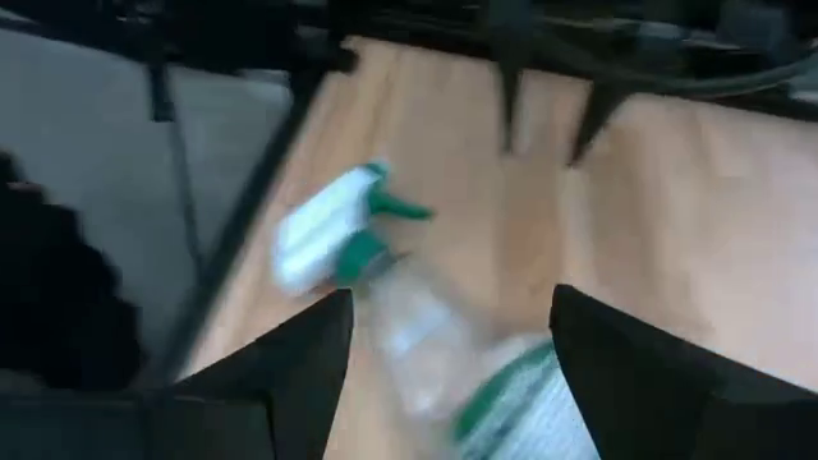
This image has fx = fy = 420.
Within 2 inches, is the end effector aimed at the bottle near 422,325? nope
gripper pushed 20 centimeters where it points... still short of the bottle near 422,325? nope
